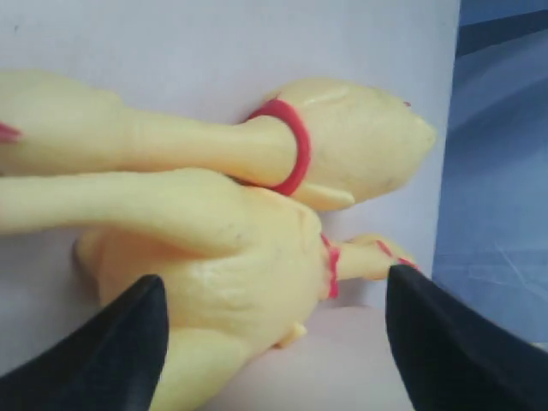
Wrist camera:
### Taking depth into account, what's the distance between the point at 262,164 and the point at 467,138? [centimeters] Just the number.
64.7

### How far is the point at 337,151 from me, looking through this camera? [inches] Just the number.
9.1

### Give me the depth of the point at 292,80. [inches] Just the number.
11.2

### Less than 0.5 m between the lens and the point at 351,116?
Yes

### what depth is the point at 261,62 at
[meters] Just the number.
0.261

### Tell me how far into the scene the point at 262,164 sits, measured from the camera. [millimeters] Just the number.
198

